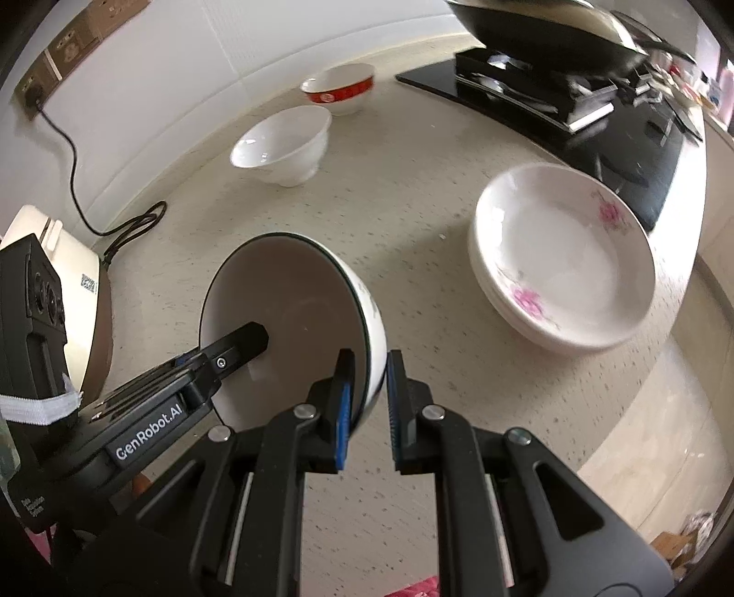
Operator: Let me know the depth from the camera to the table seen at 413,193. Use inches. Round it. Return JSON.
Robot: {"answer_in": 10}
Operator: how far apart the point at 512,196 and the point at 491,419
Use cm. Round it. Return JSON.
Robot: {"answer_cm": 16}
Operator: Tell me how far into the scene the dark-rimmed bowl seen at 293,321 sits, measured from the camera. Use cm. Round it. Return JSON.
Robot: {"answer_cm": 16}
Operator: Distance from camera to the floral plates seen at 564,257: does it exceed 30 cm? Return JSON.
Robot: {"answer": false}
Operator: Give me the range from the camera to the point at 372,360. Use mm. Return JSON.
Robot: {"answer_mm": 104}
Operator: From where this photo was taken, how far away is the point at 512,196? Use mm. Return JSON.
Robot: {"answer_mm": 188}
